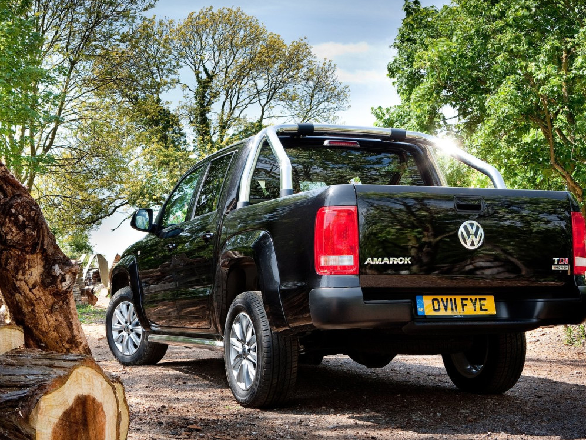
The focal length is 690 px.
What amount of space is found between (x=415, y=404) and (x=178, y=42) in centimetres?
2898

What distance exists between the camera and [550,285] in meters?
4.51

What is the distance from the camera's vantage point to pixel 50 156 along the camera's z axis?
65.4 feet

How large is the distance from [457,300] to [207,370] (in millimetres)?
3543

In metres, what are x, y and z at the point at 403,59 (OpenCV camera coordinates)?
(3.93, -5.71, 24.46)

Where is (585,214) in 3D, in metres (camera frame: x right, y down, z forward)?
(8.79, -0.17, 20.57)

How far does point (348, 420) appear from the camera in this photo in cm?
461

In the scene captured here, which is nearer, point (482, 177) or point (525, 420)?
point (525, 420)

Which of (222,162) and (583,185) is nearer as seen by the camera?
(222,162)

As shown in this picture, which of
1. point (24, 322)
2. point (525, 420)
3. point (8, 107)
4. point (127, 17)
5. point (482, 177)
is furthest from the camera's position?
point (127, 17)

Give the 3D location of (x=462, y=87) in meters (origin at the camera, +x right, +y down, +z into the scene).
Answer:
(5.18, -4.03, 21.03)

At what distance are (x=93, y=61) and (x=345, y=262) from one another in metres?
23.8

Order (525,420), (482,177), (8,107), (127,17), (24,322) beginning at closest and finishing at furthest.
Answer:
1. (24,322)
2. (525,420)
3. (8,107)
4. (482,177)
5. (127,17)

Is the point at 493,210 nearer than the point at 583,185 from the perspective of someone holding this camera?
Yes

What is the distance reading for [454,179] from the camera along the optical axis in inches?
907

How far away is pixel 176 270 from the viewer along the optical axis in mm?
6167

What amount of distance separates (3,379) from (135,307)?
4.35m

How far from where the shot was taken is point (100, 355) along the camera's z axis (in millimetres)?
8337

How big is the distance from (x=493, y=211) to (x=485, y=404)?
62.6 inches

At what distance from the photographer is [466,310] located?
4280mm

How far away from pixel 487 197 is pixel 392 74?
21422 millimetres

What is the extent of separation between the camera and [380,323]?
4.06m

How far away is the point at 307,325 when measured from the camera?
13.9 ft
